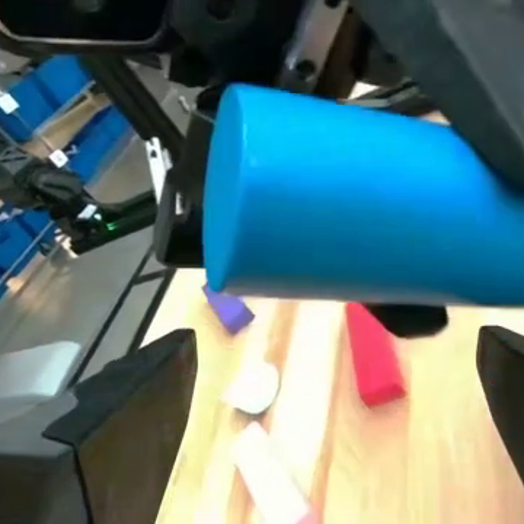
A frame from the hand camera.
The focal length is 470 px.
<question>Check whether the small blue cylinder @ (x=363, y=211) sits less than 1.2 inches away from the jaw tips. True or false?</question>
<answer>False</answer>
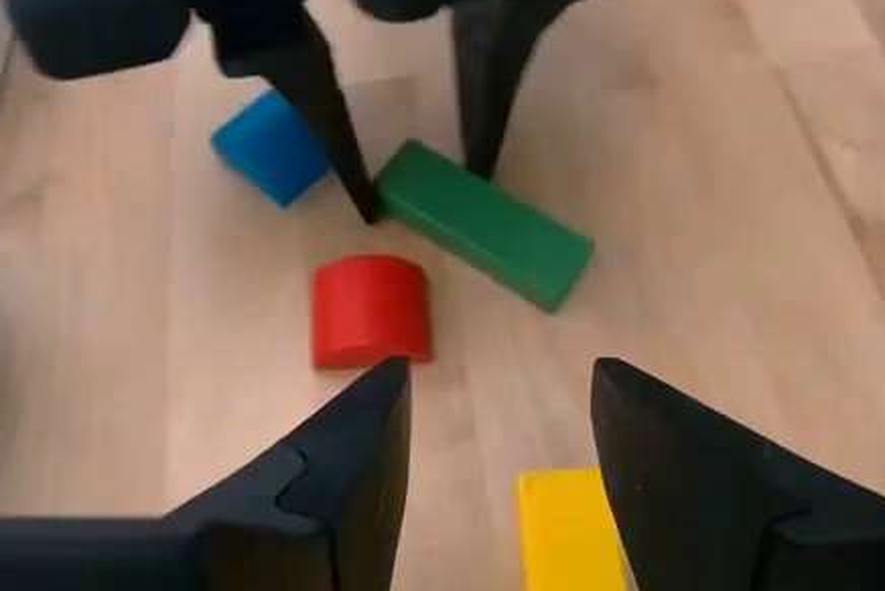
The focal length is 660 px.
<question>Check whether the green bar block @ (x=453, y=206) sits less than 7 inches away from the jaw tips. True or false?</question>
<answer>True</answer>
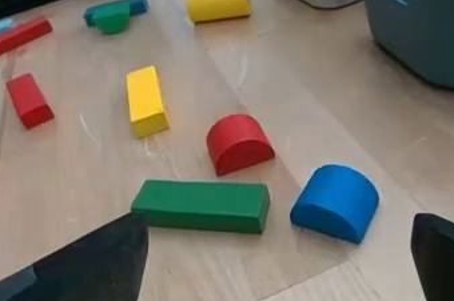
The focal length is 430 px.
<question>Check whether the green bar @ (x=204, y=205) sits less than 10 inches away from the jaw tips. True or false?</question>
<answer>True</answer>
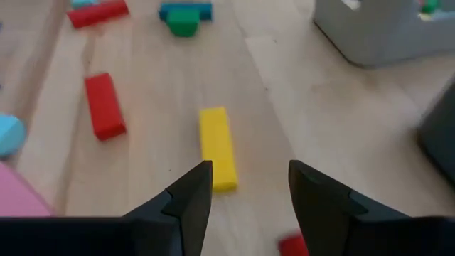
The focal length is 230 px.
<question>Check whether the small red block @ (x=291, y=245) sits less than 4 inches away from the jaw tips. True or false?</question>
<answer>True</answer>
